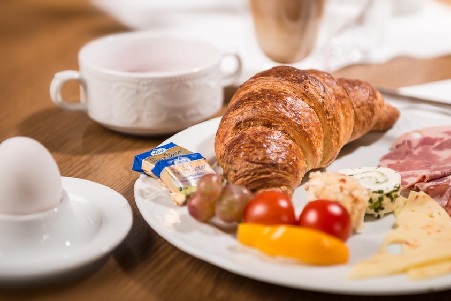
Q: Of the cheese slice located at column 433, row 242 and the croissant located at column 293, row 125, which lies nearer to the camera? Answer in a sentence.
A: The cheese slice is closest.
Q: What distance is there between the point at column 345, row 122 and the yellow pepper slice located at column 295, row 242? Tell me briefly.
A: About 169 millimetres apart.
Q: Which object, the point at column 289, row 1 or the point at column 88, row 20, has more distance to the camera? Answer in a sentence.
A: It's the point at column 88, row 20.
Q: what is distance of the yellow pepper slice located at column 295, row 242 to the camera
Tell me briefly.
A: About 518 millimetres from the camera.
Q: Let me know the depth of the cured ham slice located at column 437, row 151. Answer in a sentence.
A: It's 672 millimetres away.
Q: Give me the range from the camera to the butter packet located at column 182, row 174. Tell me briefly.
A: Looks like 588 millimetres.
